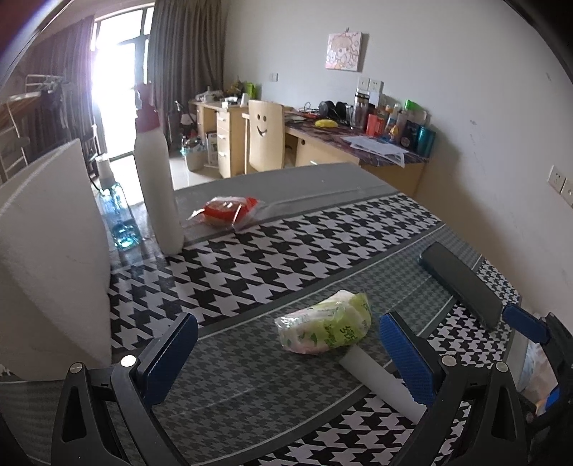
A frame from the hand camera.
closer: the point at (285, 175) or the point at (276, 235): the point at (276, 235)
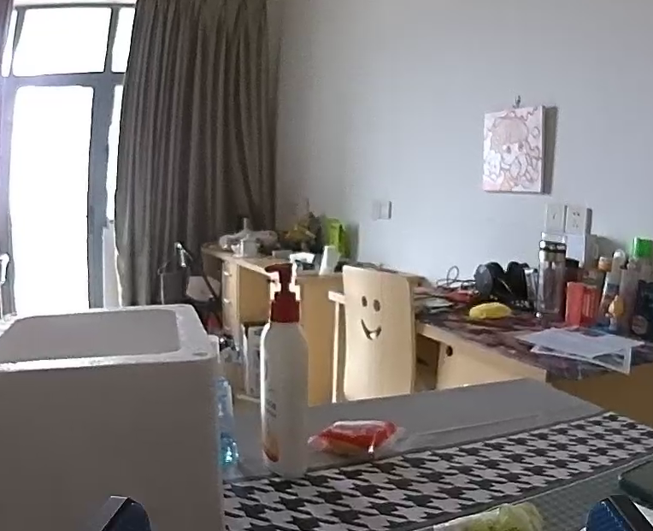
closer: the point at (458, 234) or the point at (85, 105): the point at (458, 234)
